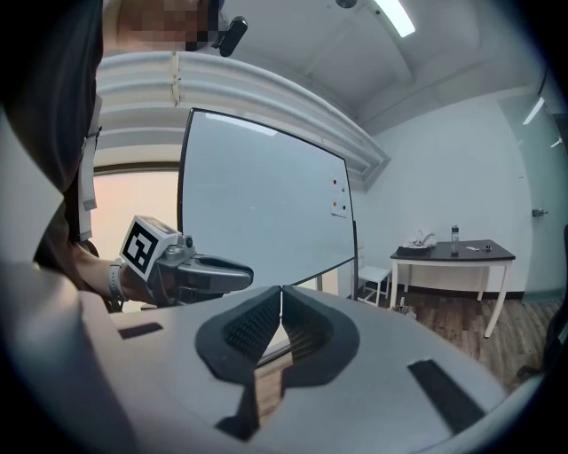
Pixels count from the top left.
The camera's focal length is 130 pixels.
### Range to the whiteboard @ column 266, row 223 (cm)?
62.5 centimeters

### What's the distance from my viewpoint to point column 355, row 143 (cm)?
136.5 centimeters

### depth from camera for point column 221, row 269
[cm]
18.4 centimeters

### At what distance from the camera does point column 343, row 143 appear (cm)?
130.0 centimeters

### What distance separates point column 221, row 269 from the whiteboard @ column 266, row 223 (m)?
0.447 meters

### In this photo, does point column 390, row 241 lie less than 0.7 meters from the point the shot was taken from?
No

